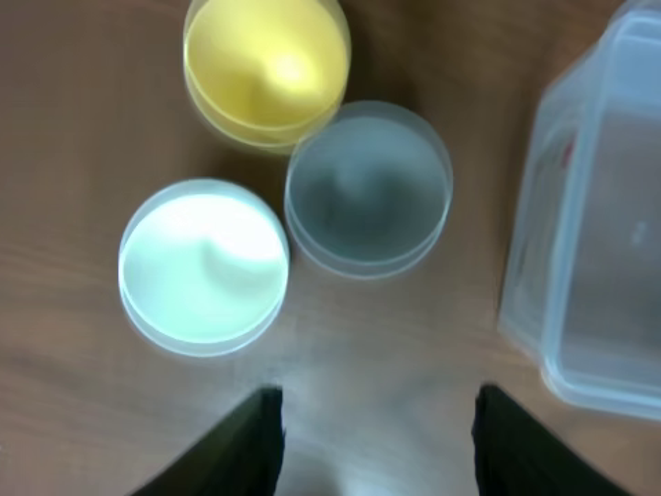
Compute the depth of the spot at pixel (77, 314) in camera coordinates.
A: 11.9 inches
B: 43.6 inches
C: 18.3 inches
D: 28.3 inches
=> A
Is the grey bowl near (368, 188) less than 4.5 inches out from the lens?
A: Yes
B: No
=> B
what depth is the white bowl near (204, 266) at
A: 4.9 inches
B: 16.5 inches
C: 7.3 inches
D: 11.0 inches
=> D
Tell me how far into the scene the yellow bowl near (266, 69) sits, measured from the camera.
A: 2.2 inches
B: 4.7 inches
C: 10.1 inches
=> C
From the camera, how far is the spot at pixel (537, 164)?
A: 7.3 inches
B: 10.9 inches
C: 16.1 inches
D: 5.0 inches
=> B
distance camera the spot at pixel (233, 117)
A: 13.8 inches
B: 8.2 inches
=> B
